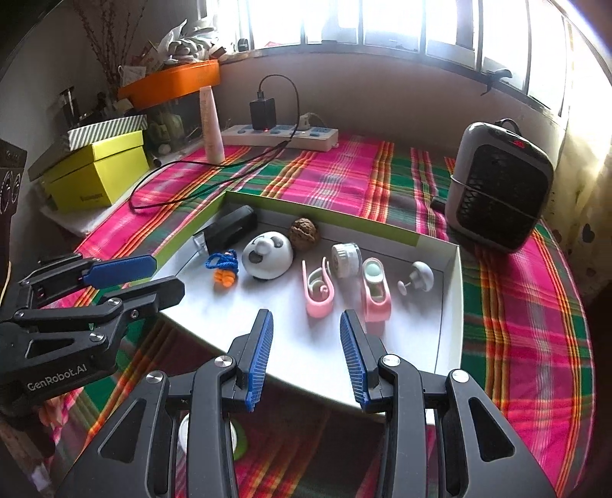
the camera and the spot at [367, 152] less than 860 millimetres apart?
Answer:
Yes
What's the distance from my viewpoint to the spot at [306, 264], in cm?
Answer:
21
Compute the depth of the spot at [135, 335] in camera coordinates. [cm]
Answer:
16
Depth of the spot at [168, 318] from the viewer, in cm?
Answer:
14
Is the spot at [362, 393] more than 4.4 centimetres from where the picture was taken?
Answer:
Yes
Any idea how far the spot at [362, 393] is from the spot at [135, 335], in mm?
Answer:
195
